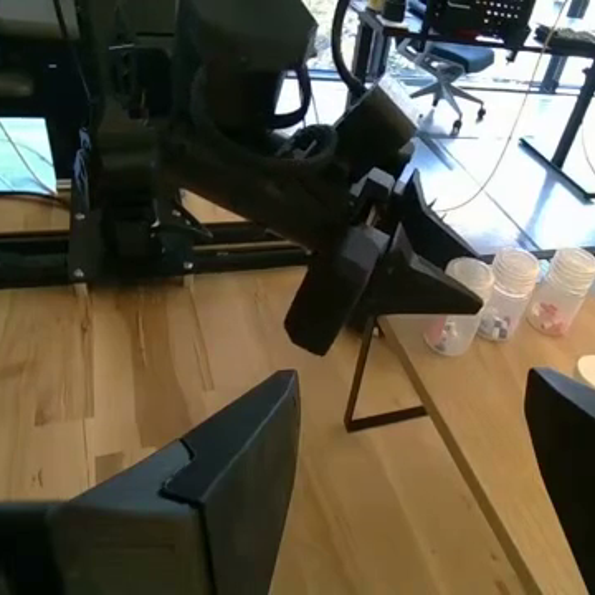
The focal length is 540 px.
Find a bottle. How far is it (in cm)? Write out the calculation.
Position in the image: (516, 266)
Edge pixels: (492, 339), (521, 249)
Size in the image = sqrt((521 - 492)**2 + (339 - 249)**2) = 95 px
Real size ~ 6.5 cm
Depth = focal length * real size / size in the image = 540 * 6.5 / 95 = 36.9 cm
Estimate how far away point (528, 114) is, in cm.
378.4
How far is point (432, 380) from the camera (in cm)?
34.4
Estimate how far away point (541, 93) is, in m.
3.95
